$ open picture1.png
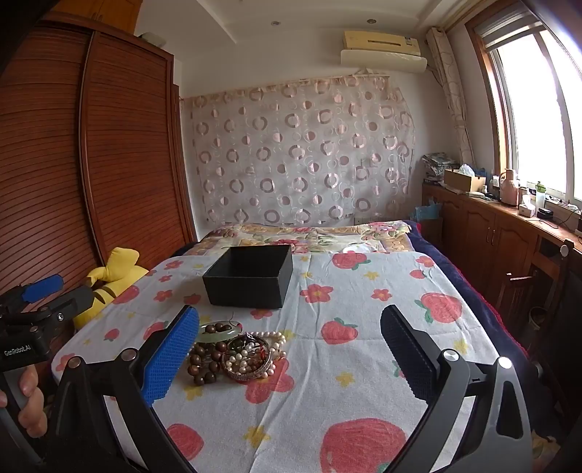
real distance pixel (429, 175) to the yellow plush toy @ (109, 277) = 100.1 inches
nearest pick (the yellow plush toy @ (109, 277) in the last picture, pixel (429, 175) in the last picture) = The yellow plush toy @ (109, 277) in the last picture
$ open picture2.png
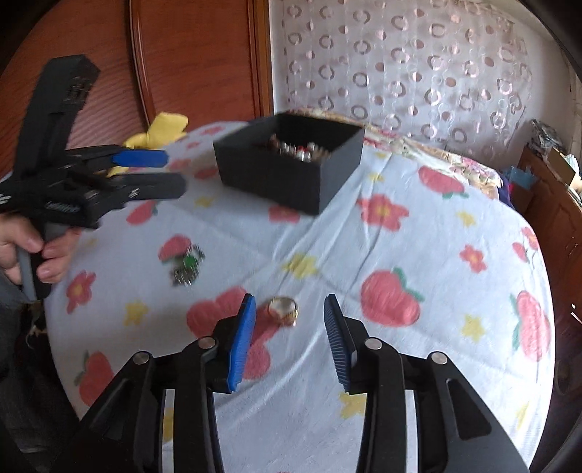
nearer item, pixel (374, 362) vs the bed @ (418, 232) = Pixel (374, 362)
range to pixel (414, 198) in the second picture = 8.9 inches
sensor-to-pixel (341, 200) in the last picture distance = 8.8 inches
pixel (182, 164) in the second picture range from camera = 12.1 inches
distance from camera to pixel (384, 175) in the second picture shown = 10.2 inches
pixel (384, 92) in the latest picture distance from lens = 57.4 inches
